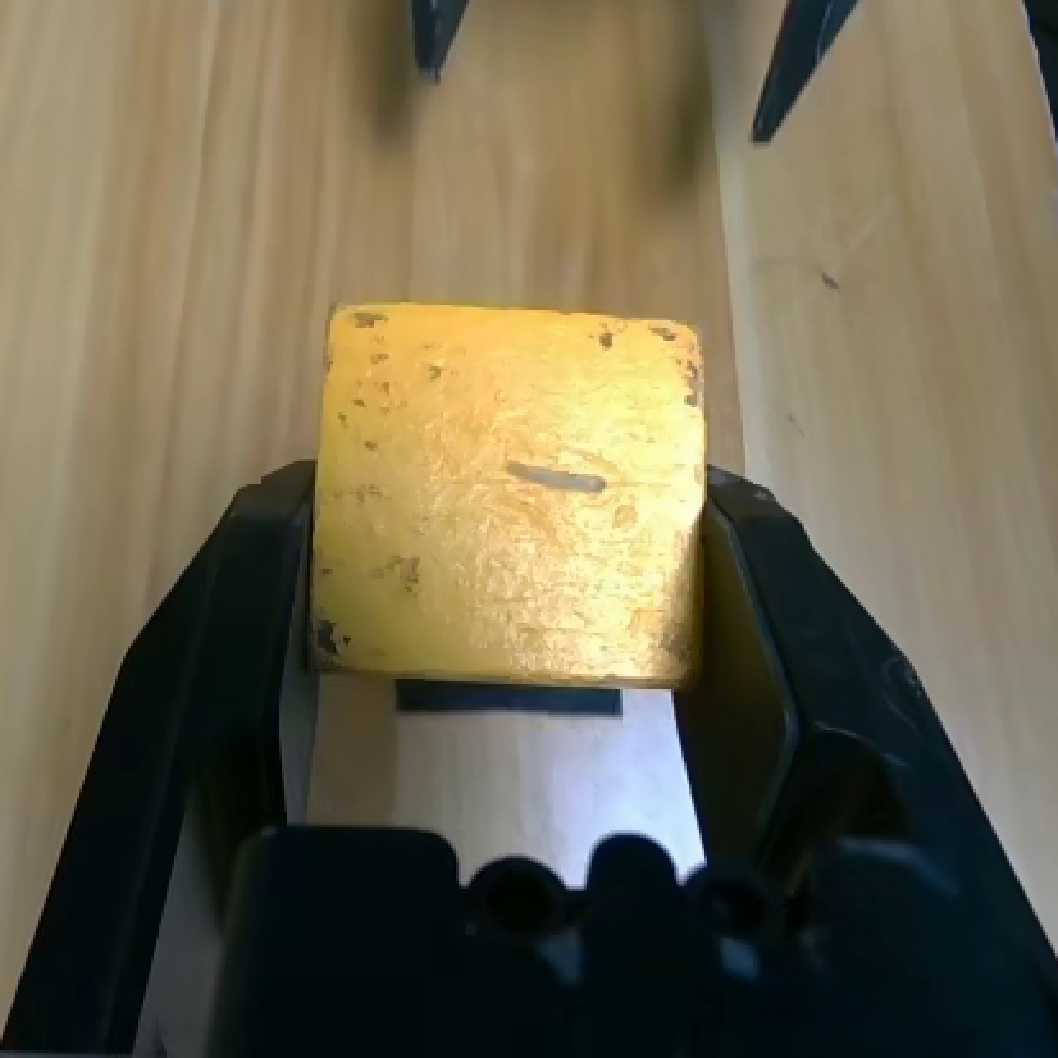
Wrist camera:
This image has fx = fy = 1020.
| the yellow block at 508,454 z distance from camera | 10.3 centimeters |
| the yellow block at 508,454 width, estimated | 3.9 centimeters |
